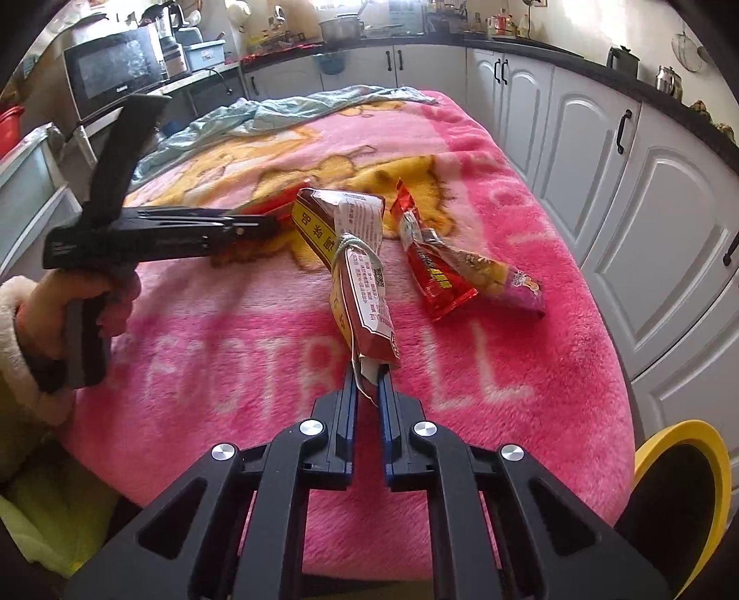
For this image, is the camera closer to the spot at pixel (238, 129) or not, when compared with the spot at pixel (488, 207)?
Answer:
No.
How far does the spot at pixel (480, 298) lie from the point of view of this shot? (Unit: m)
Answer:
Around 0.166 m.
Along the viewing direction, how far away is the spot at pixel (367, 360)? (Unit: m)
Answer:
Around 0.112 m.
